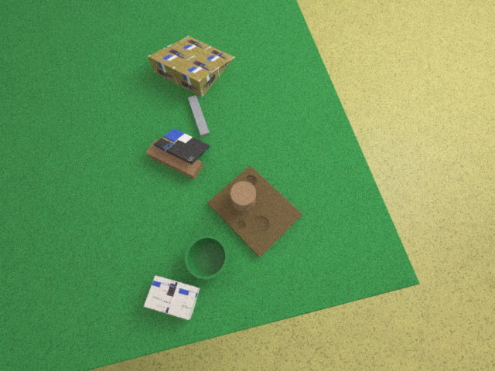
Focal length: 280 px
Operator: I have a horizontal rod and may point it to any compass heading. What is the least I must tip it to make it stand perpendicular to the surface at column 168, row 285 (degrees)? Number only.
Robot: 90
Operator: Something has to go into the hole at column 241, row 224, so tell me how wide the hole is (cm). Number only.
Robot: 1.6
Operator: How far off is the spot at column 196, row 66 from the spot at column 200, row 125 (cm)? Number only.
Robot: 14.6
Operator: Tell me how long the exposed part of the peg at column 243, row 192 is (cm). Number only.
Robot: 4.0
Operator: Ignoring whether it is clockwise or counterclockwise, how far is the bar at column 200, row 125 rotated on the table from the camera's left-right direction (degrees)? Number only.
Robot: 71
